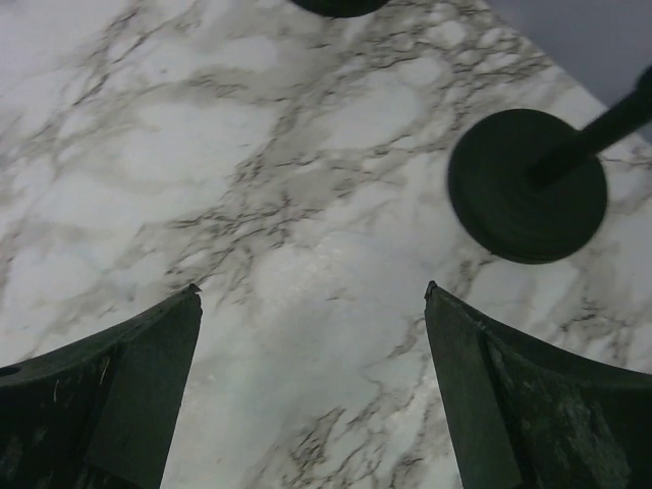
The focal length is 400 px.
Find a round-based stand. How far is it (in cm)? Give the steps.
Location: (526, 224)
Opposite edges: (477, 124), (576, 250)
Apparent size = √((576 - 477)² + (250 - 124)²) = 160 px
Real size ≈ 10.7 cm
Depth = focal length × real size / apparent size = 400 × 10.7 / 160 = 26.8 cm
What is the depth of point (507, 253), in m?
0.26
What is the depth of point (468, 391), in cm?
10.5
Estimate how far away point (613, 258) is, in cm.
27.3
